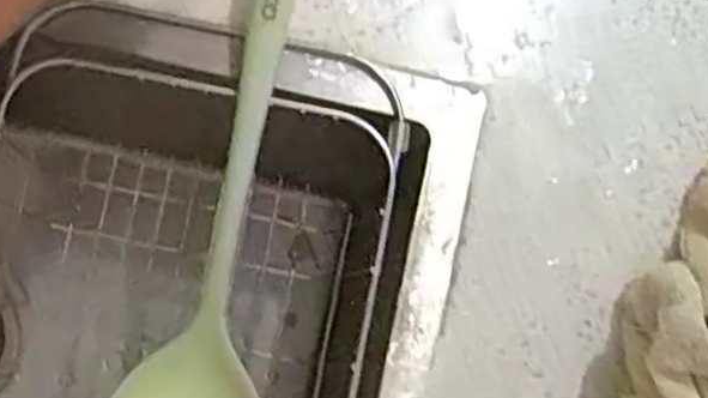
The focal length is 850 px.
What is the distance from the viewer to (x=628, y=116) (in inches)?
18.45

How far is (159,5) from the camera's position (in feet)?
1.427

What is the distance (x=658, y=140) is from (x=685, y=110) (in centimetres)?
2.3

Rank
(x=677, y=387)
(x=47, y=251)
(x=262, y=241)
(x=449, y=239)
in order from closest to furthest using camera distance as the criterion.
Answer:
1. (x=677, y=387)
2. (x=449, y=239)
3. (x=262, y=241)
4. (x=47, y=251)

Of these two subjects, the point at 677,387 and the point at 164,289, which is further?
the point at 164,289

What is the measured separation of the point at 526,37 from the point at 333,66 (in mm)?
106

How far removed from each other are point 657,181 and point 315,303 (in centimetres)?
25.2

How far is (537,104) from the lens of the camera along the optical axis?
0.464 metres

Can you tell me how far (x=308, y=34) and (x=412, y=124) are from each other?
0.234 feet

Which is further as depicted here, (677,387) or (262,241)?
(262,241)

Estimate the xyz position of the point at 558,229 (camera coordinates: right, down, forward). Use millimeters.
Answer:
(102, 16, 450)

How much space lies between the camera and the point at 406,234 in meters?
0.432

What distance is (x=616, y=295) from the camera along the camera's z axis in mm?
445

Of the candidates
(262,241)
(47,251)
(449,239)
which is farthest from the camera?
(47,251)

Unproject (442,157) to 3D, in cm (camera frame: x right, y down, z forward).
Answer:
(4.4, -2.1, 44.4)

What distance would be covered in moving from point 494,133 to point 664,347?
0.131 metres

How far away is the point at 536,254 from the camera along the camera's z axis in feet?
1.458

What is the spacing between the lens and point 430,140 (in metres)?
0.444

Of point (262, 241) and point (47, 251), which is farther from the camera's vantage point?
point (47, 251)

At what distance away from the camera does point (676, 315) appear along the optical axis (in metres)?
0.404

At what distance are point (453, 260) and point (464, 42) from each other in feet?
0.381

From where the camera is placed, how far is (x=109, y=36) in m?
0.427

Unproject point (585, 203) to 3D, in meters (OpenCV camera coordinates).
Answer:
(0.117, 0.002, 0.458)
